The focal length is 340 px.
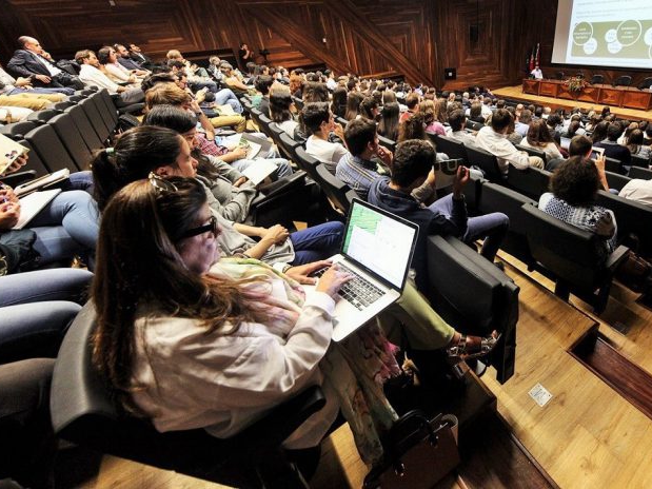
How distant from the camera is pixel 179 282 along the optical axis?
0.71 meters

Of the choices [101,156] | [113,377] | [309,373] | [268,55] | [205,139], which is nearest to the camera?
[113,377]

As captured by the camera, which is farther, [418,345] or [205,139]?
[205,139]

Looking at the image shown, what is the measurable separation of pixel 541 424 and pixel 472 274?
710 millimetres

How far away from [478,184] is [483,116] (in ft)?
12.6

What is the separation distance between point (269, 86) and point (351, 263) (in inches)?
147

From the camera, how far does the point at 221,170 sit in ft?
6.77

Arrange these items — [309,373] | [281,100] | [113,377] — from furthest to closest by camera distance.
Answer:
[281,100], [309,373], [113,377]

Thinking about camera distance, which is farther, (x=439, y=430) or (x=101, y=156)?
(x=101, y=156)

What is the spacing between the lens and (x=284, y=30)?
312 inches

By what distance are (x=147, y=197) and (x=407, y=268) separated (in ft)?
2.28

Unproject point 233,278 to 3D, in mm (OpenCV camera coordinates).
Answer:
(-244, 91, 899)

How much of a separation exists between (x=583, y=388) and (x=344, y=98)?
3.74 m

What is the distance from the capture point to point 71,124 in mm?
2560

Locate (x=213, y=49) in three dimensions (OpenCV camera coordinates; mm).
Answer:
(-2446, -4257, 7413)

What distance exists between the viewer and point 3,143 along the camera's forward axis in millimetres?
1692

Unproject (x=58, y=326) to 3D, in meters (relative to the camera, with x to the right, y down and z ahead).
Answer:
(-0.75, 0.23, 0.97)

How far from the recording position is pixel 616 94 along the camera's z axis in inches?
291

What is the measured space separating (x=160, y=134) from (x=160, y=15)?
25.0 ft

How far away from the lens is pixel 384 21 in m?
8.75

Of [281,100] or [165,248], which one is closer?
[165,248]

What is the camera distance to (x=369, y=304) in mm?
999

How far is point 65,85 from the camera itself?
456cm
